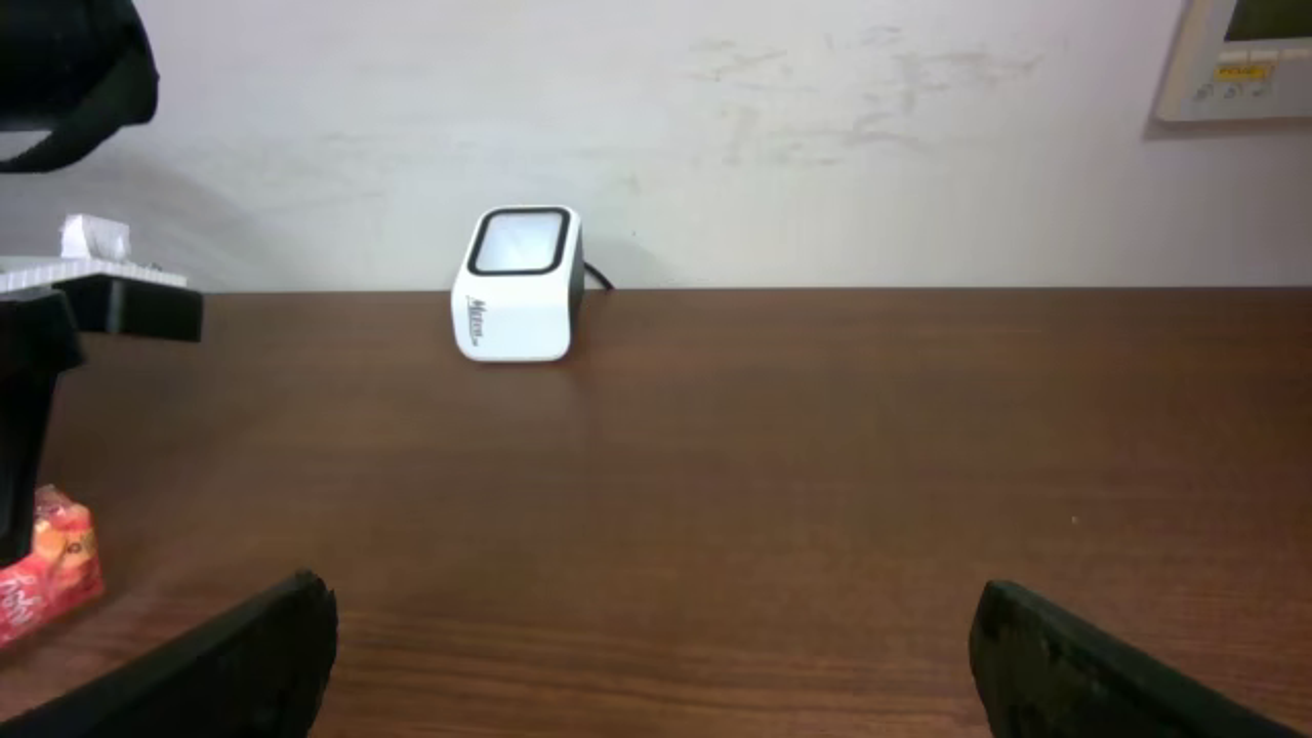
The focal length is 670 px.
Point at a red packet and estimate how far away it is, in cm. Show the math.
Position in the image: (52, 581)
Edges: (51, 486), (51, 620)
Apparent span = 620 − 486 = 134 px
Actual span ≈ 5.8 cm
Depth = focal length × actual span / apparent span = 670 × 5.8 / 134 = 29.0 cm
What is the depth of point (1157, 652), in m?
0.268
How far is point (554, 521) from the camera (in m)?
0.357
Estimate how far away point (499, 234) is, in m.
0.539
